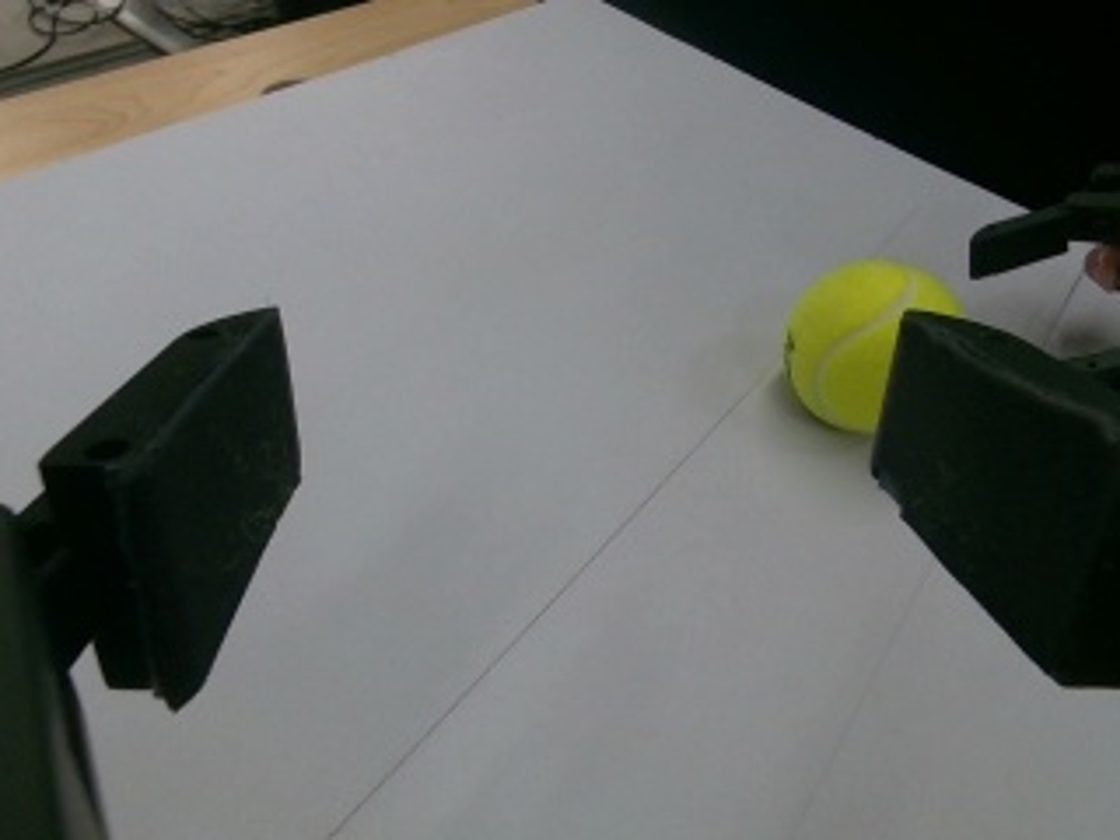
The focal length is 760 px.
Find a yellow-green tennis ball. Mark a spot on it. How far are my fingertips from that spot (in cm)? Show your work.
Where the fingertips would meet: at (572, 387), depth ≈ 10.8 cm
Yellow-green tennis ball: at (852, 306), depth ≈ 27.5 cm
Forward = object depth - fingertip depth = 27.5 - 10.8 = 16.7 cm
Right of the fingertips ≈ 10.9 cm
Down from the fingertips ≈ -3.7 cm
Straight-line distance = √(forward² + right² + down²) = √(16.7² + 10.9² + (-3.7)²) = 20.3 cm
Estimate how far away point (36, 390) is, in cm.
26.2
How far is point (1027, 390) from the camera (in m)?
0.077
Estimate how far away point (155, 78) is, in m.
0.445
